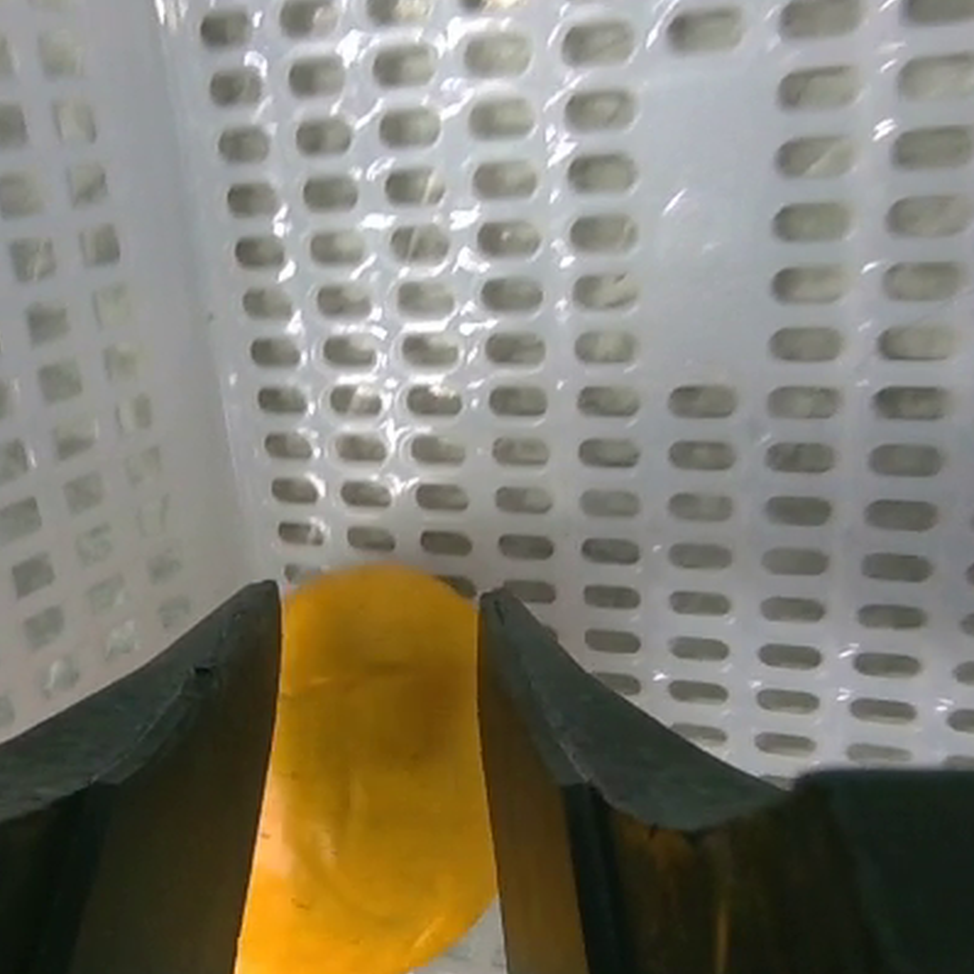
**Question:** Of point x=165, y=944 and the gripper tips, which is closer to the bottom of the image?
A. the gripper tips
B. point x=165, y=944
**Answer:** B.

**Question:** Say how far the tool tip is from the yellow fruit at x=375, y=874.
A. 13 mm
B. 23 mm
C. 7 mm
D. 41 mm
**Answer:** D.

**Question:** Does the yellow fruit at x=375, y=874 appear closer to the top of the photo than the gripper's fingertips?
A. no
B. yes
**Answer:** A.

